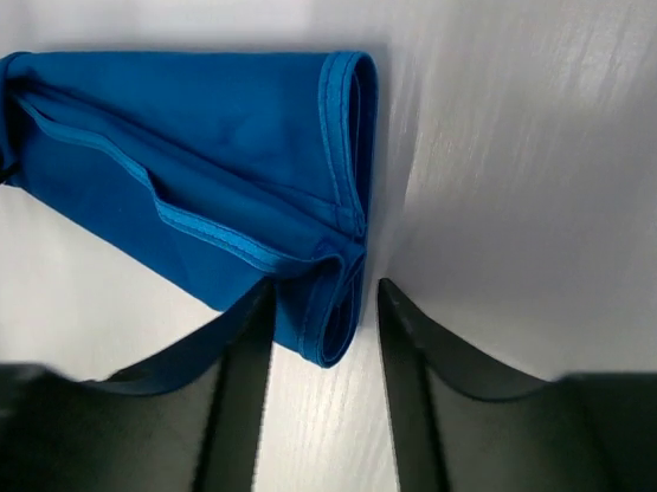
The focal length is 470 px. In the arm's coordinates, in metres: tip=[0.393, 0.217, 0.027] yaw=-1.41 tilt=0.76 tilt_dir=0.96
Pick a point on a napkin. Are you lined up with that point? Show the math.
Napkin: at (188, 137)
Spot straight below the gripper: (323, 287)
Gap right in the picture ≈ -0.060 m
Gap up in the picture ≈ 0.041 m
Picture right, in the arm's axes = (cos(yaw), sin(yaw)) = (cos(-1.41), sin(-1.41)) = (0.160, -0.987)
Picture up, in the arm's axes = (-sin(yaw), cos(yaw)) = (0.987, 0.160)
Move = gap right × picture right + gap up × picture up = -0.060 × (0.160, -0.987) + 0.041 × (0.987, 0.160) = (0.031, 0.066) m
Goal = tip + move = (0.393, 0.217) + (0.031, 0.066) = (0.424, 0.283) m
Distance to move = √(0.031² + 0.066²) = 0.073 m
Lined up (within 0.02 m)? 0.073 ≥ 0.02, so no
